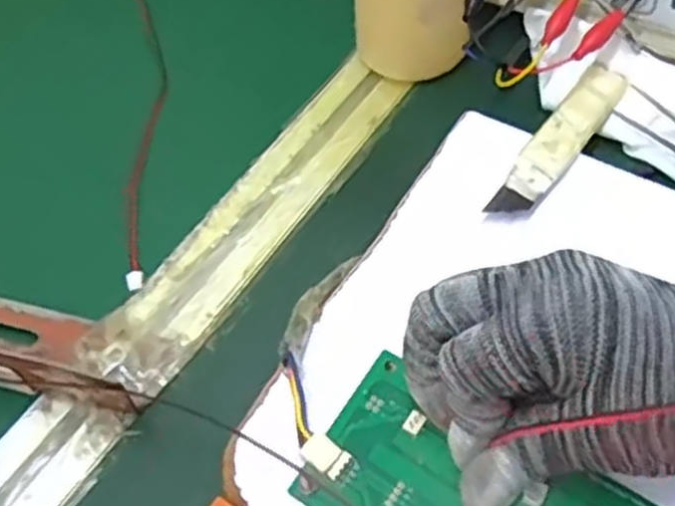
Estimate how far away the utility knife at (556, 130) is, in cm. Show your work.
Edges: (615, 71), (498, 212)
Actual span parallel to the image plane ≈ 8.7 cm
Span in pixels = √((615 - 498)² + (212 - 71)²) = 183 px
Focal length ≈ 800 px
Distance = focal length × actual span / span in pixels = 800 × 8.7 / 183 = 38.0 cm
